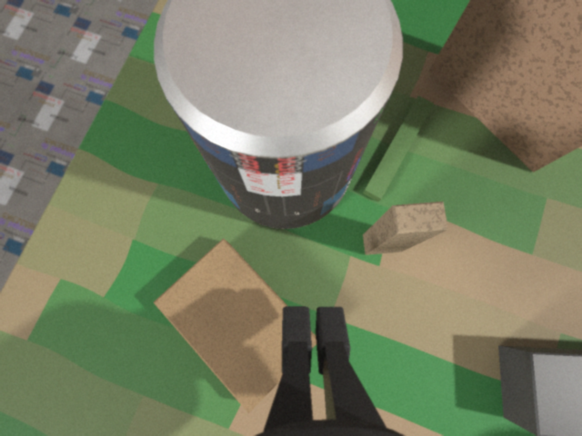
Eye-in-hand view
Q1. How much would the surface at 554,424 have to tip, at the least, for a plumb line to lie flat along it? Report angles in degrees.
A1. Approximately 90 degrees.

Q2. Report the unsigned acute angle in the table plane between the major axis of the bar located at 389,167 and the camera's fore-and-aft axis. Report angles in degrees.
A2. Approximately 32 degrees.

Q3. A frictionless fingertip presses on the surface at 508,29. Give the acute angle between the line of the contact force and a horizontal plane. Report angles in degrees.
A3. Approximately 0 degrees.

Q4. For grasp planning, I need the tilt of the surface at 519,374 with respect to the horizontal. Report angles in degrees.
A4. Approximately 90 degrees.

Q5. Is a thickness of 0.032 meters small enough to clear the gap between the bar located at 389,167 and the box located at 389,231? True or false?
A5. False.

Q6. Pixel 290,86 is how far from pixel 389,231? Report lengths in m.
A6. Approximately 0.074 meters.

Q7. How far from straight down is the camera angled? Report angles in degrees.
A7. Approximately 13 degrees.

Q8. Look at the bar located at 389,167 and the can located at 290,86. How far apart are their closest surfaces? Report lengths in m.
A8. Approximately 0.009 meters.

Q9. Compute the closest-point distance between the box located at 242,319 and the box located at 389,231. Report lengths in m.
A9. Approximately 0.049 meters.

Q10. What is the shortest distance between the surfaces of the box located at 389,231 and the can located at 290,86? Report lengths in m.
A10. Approximately 0.021 meters.

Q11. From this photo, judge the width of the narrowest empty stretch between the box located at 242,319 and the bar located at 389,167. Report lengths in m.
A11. Approximately 0.073 meters.

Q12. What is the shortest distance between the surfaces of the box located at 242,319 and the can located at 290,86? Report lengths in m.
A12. Approximately 0.017 meters.

